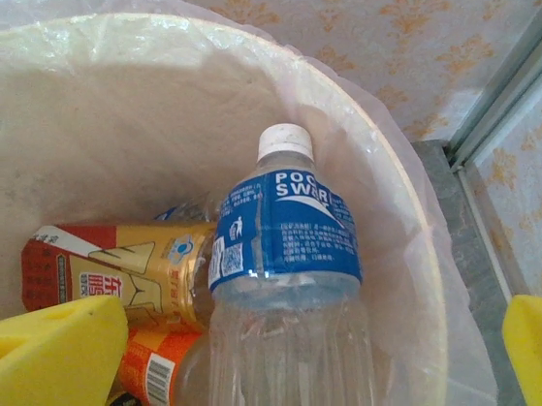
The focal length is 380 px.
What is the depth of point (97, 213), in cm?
30.0
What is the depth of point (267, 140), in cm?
19.9
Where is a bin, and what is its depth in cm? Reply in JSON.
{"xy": [139, 98], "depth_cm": 22.9}
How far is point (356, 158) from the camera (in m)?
0.178
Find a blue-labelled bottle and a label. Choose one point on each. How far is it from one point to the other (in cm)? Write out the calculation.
Blue-labelled bottle: at (289, 338), depth: about 13.9 cm
Label: at (302, 222), depth: about 15.7 cm
Gap in the image plane: about 4.1 cm
Depth gap = 15.7 - 13.9 = 1.8 cm
Distance = sqrt(gap in the image plane^2 + depth gap^2) = sqrt(4.1^2 + 1.8^2) = 4.5 cm
